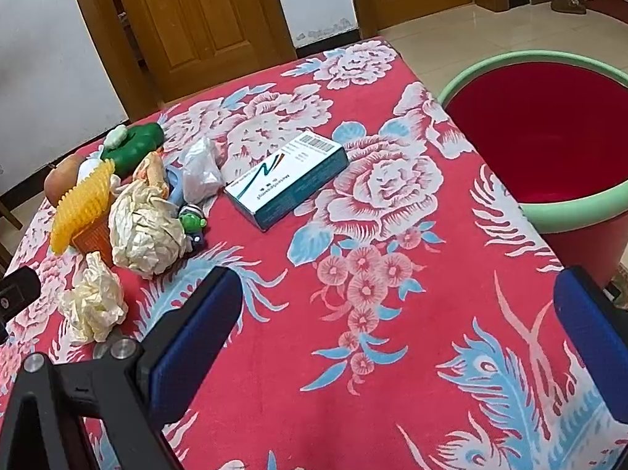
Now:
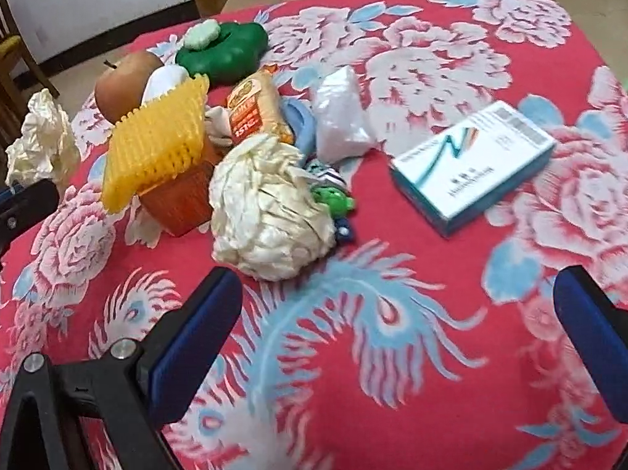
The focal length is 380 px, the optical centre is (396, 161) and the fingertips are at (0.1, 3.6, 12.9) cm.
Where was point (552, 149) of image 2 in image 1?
[343, 153]
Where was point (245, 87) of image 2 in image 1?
[141, 165]
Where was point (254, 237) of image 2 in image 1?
[130, 240]
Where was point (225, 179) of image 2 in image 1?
[116, 210]
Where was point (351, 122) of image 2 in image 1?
[205, 171]
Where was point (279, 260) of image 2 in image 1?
[147, 254]
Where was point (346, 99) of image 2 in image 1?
[202, 157]
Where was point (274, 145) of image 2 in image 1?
[142, 185]
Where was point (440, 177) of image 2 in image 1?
[252, 189]
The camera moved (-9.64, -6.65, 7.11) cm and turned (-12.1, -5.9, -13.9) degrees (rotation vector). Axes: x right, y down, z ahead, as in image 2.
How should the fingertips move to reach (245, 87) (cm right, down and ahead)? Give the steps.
In image 1: (141, 165)
Lens distortion: too large to triangulate
Depth by eye ≈ 25.5 cm
Right of the camera ≈ -10.9 cm
Down from the camera ≈ -5.4 cm
Offset = (right, down, depth) − fingertips = (-10.9, -5.4, 25.5) − (0.1, 3.6, 12.9) = (-11.0, -9.0, 12.6) cm
Between the fingers? no
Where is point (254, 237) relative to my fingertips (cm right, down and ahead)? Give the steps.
In image 1: (130, 240)
Lens distortion: significant, but it mostly cancels in the depth
Without the rotation = (130, 240) rotated by (12.1, 5.9, 13.9) degrees = (184, 100)
Shift in y = 100 − 237 = -137 px
Pixels from centre = 100 − 161 = -61 px
Depth = (focal length × move down − pixels from centre × move ahead) ÷ shift = (380 × (-6.65) − (-61) × 7.11) ÷ (-137) = (-2527 − (-433.71)) ÷ (-137) = -2093.29 ÷ (-137) = 15.3 cm
Right of the camera ≈ -6.1 cm
Down from the camera ≈ 3.3 cm
Offset = (right, down, depth) − fingertips = (-6.1, 3.3, 15.3) − (0.1, 3.6, 12.9) = (-6.2, -0.3, 2.4) cm
Between the fingers? no
